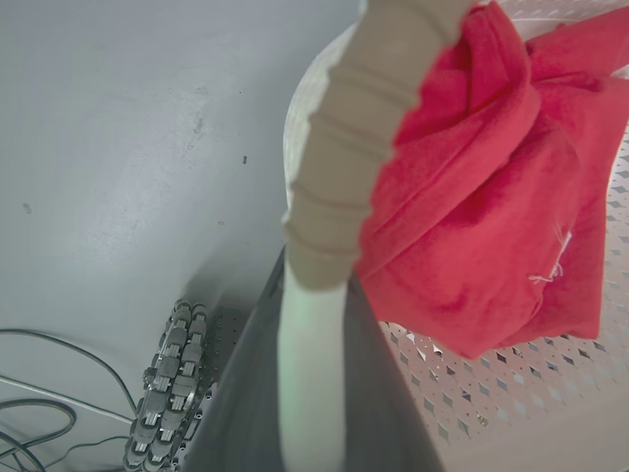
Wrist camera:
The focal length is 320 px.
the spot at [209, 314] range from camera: 50 cm
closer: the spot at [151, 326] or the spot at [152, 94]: the spot at [152, 94]
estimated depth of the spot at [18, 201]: 40 cm
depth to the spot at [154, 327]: 50 cm
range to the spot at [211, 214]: 45 cm
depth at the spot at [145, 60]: 38 cm
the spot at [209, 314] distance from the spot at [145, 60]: 35 cm
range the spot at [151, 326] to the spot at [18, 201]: 24 cm
